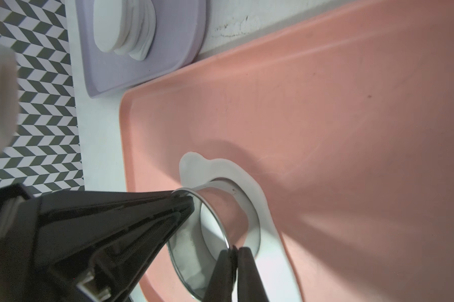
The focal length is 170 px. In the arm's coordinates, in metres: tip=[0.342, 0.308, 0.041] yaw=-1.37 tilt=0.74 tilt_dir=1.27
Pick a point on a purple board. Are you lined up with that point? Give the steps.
Purple board: at (174, 39)
Spot straight below the gripper: (249, 235)
Offset right in the picture ≈ -0.080 m
Offset up in the picture ≈ 0.138 m
Picture right, in the arm's axes = (cos(yaw), sin(yaw)) = (cos(-1.37), sin(-1.37)) = (0.199, -0.980)
Picture up, in the arm's axes = (-sin(yaw), cos(yaw)) = (0.980, 0.199)
Move = offset right * picture right + offset up * picture up = -0.080 * (0.199, -0.980) + 0.138 * (0.980, 0.199) = (0.119, 0.106) m
Goal = tip + move = (0.342, 0.308) + (0.119, 0.106) = (0.461, 0.414) m
Length of the move = sqrt(0.119^2 + 0.106^2) = 0.159 m
Lined up (within 0.02 m)? 0.159 >= 0.02, so no
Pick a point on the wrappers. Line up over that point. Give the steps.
Wrappers: at (126, 29)
Spot straight below the gripper: (249, 235)
Offset right in the picture ≈ -0.113 m
Offset up in the picture ≈ 0.146 m
Picture right, in the arm's axes = (cos(yaw), sin(yaw)) = (cos(-1.37), sin(-1.37)) = (0.199, -0.980)
Picture up, in the arm's axes = (-sin(yaw), cos(yaw)) = (0.980, 0.199)
Move = offset right * picture right + offset up * picture up = -0.113 * (0.199, -0.980) + 0.146 * (0.980, 0.199) = (0.121, 0.140) m
Goal = tip + move = (0.342, 0.308) + (0.121, 0.140) = (0.463, 0.448) m
Length of the move = sqrt(0.121^2 + 0.140^2) = 0.185 m
Lined up to begin with (within 0.02 m)? 0.185 >= 0.02, so no
